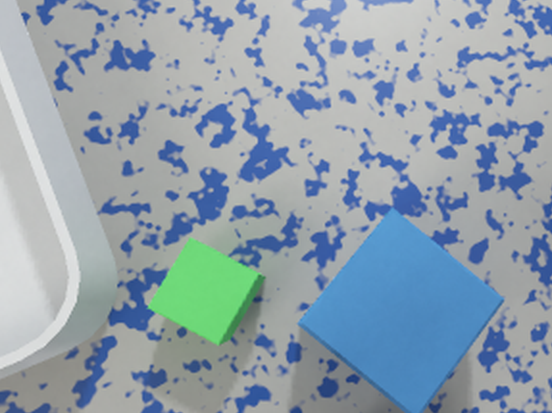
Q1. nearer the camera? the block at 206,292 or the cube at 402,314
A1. The cube

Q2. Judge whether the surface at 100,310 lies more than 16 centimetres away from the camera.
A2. Yes

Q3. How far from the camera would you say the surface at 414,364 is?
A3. 6 inches

